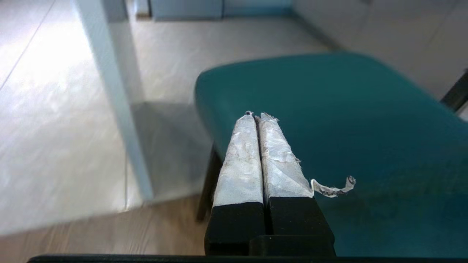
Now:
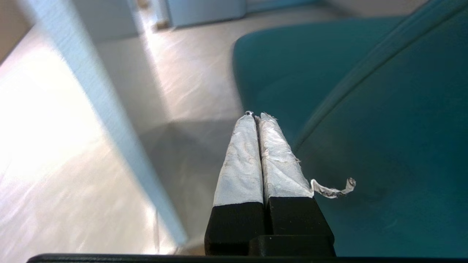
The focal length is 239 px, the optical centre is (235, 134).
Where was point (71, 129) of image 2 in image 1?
[47, 98]
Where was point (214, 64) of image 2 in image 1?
[190, 57]
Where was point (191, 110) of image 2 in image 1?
[165, 93]
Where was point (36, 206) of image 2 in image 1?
[10, 160]
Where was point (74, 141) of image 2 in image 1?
[50, 109]
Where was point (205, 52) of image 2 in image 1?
[183, 45]
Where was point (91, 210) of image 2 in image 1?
[66, 168]
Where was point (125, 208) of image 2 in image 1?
[98, 168]
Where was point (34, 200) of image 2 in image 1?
[8, 156]
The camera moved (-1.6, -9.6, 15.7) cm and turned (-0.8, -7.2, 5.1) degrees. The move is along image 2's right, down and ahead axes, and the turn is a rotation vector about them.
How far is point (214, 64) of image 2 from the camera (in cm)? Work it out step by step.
Match in image 1: (190, 57)
Lens distortion: small
Without the rotation = (190, 57) rotated by (0.8, 7.2, -5.1) degrees = (214, 58)
Shift in y = 58 - 64 = -6 px, too small to triangulate
Depth: about 153.7 cm
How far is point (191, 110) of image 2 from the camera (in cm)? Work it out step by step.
Match in image 1: (165, 93)
Lens distortion: small
Without the rotation = (165, 93) rotated by (0.8, 7.2, -5.1) degrees = (193, 96)
Shift in y = 96 - 110 = -14 px
Pixels from centre = 96 - 134 = -38 px
Depth = (focal length * move down - pixels from centre * move ahead) / shift = (239 * (-9.6) - (-38) * 15.7) / (-14) = (-2294.4 - (-596.6)) / (-14) = -1697.8 / (-14) = 121.3 cm
